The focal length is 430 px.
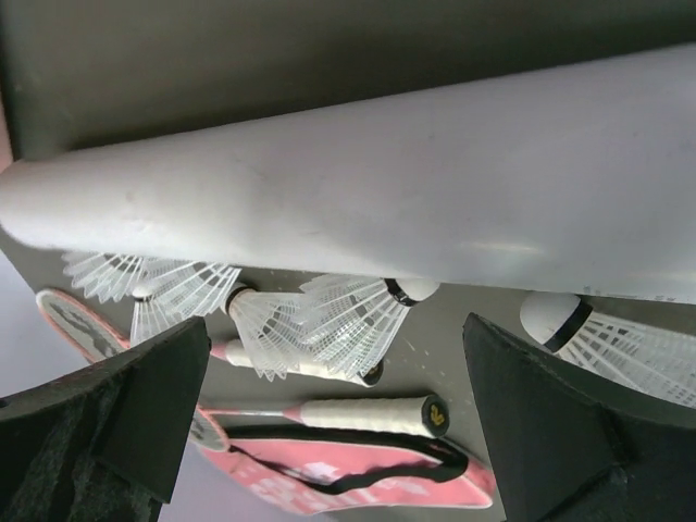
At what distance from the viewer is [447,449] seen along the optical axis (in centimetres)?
34.9

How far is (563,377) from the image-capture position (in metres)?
0.091

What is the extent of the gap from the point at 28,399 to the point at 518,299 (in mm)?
196

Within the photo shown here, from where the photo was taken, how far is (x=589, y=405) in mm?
76

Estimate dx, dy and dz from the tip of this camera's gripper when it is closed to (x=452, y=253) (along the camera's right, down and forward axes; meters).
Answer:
(0.034, -0.023, -0.024)

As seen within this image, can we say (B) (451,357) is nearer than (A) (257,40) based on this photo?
No

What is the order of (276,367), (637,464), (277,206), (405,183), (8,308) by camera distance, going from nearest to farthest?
(637,464) < (405,183) < (277,206) < (276,367) < (8,308)

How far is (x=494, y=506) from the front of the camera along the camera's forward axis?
0.403 m

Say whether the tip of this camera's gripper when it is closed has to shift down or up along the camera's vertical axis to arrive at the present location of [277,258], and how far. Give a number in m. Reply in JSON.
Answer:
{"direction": "up", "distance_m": 0.023}

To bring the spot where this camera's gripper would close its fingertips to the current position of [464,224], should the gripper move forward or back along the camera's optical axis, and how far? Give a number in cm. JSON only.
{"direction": "back", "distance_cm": 3.0}

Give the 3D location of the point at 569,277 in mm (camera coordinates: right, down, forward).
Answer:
(60, 4, 114)

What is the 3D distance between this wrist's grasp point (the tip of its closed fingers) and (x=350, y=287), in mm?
75

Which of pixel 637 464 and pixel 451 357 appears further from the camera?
pixel 451 357

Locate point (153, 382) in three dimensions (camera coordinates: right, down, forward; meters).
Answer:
(-0.047, 0.029, 0.103)

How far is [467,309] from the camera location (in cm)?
23.3

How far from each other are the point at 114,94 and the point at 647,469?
0.930 feet

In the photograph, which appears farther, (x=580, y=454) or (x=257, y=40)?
(x=257, y=40)

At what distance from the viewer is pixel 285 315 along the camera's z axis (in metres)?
0.282

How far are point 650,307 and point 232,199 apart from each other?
17.5 centimetres

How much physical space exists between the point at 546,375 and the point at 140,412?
0.091 metres

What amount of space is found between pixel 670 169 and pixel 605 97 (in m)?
0.023

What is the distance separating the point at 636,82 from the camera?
98 mm

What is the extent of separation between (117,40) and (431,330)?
0.231 metres

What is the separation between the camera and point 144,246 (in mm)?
206

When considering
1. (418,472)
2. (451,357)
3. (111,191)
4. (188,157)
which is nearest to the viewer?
(188,157)

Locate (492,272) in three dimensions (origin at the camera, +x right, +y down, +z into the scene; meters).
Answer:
(0.042, 0.002, 0.124)

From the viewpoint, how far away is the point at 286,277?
0.292 m
